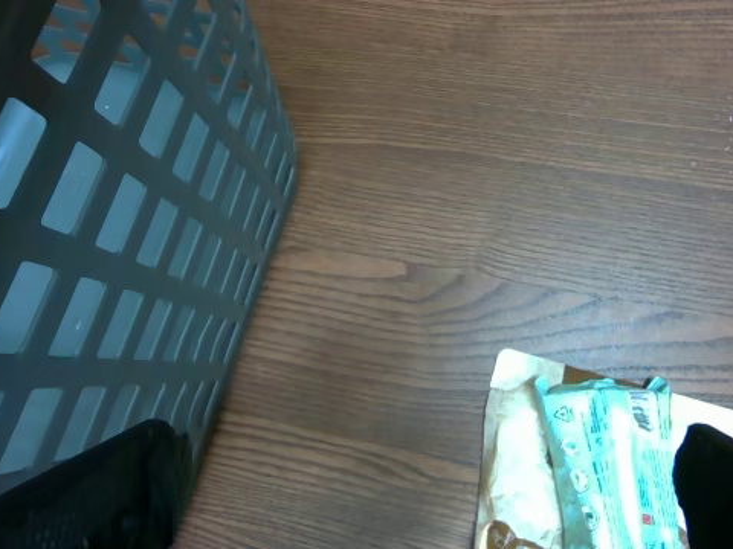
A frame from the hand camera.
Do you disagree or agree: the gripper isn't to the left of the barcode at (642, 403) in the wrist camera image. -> disagree
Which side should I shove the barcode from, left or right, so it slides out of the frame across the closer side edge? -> left
